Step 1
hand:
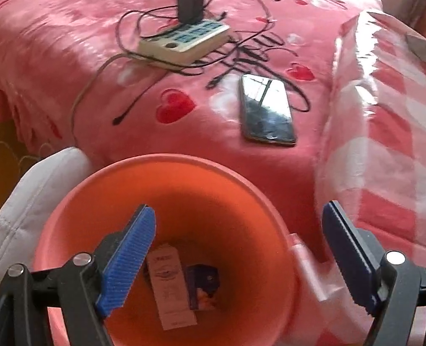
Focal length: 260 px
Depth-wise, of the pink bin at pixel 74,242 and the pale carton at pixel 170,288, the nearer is the pink bin.
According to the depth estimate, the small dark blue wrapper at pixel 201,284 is 36 centimeters from the camera.
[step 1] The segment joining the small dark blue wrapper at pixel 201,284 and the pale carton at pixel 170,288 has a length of 5 centimeters.
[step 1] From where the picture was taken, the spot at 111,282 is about 7 centimeters away.
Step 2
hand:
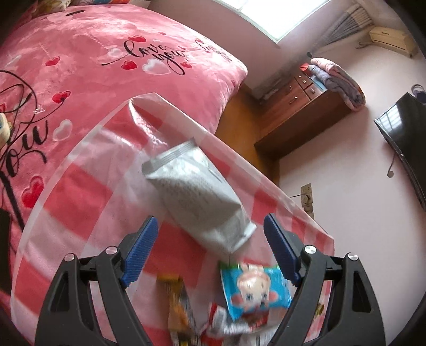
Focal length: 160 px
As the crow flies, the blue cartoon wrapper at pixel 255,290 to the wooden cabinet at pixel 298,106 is 141 centimeters.
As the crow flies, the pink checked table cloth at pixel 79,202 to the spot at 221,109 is 53 centimeters.
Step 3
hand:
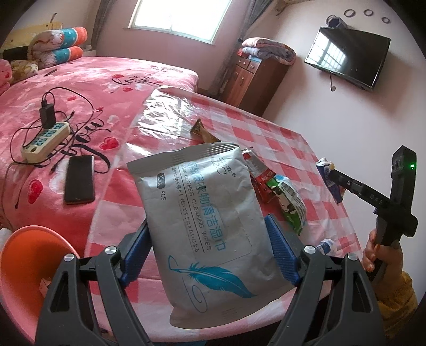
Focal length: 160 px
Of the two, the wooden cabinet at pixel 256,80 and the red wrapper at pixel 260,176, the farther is the wooden cabinet.
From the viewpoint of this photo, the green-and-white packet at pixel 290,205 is 23 centimeters away.
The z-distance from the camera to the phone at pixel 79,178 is 25 centimeters.
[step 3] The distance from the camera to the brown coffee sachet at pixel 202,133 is 31 centimeters.
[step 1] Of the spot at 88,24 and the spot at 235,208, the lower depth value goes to the spot at 235,208.
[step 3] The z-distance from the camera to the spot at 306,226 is 26 centimeters.
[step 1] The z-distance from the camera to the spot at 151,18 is 47 centimeters.
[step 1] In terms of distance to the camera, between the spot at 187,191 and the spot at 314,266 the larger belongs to the spot at 187,191.
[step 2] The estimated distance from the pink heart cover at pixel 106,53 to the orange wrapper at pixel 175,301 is 62 centimeters.
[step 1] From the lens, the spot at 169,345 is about 27 centimeters away.
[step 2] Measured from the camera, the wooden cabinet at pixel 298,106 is 116 centimeters away.
